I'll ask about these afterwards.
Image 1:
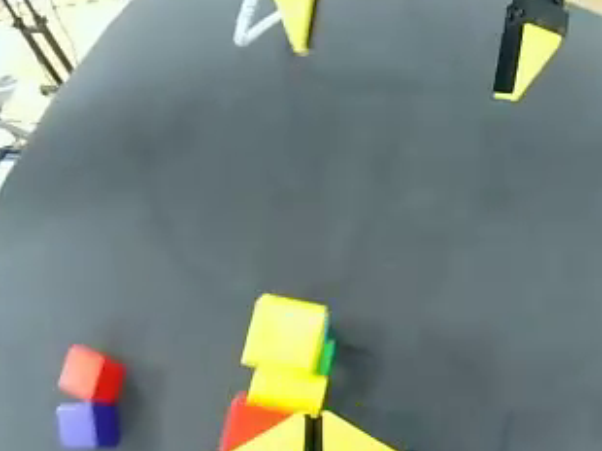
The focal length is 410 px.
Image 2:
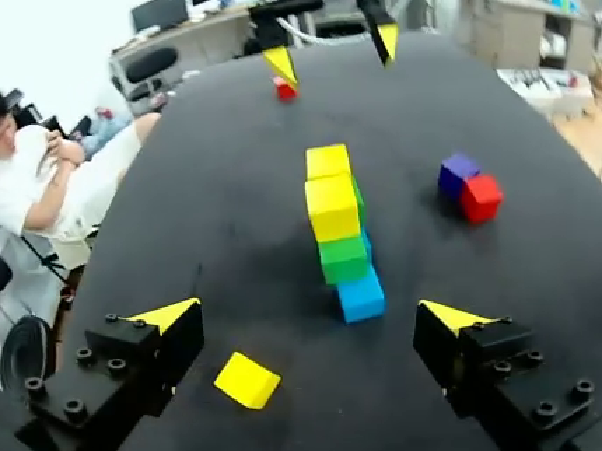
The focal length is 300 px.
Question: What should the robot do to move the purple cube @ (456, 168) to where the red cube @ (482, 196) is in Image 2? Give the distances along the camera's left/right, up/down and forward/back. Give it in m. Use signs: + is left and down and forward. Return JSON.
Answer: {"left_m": -0.012, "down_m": 0.027, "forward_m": -0.028}

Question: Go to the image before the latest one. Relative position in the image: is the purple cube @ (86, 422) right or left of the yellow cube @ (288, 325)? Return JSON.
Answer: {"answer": "left"}

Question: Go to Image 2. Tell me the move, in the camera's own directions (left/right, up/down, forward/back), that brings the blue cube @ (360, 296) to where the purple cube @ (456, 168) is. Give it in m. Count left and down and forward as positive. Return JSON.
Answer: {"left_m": -0.109, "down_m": -0.097, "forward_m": 0.066}

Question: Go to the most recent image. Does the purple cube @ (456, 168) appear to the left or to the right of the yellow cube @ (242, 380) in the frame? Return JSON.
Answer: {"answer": "right"}

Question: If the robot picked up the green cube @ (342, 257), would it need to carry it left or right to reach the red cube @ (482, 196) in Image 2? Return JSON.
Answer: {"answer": "right"}

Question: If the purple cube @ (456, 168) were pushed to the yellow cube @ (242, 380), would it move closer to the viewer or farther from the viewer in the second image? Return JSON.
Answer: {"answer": "closer"}

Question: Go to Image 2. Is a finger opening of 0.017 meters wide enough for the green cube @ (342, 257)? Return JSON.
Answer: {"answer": false}

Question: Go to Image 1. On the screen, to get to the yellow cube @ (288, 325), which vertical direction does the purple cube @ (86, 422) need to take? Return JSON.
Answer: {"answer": "up"}

